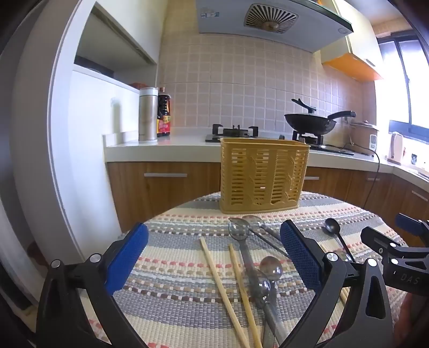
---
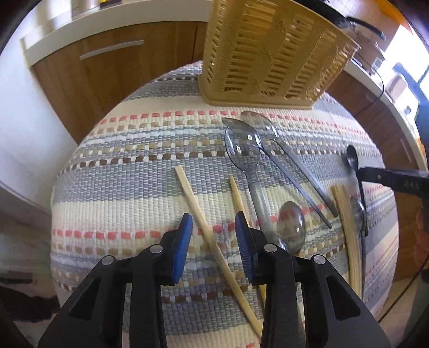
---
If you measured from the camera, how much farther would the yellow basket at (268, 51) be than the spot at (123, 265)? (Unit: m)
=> about 0.051 m
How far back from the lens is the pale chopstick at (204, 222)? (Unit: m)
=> about 0.130 m
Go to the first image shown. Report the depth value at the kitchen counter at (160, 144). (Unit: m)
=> about 0.479 m
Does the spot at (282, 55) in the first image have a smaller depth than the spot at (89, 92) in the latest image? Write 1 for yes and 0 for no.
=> 0
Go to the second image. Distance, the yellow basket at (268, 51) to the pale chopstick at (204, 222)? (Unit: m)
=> about 0.169 m
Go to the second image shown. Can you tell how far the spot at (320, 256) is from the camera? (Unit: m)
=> about 0.066 m
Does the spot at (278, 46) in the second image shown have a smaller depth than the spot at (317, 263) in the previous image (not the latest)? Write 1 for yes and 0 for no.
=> 0
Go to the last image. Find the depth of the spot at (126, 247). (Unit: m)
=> about 0.111 m
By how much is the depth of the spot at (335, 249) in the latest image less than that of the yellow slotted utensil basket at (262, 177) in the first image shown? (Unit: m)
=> 0.169 m
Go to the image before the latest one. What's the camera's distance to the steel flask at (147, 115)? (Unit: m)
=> about 0.509 m
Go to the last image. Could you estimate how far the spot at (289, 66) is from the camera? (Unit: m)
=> about 0.136 m
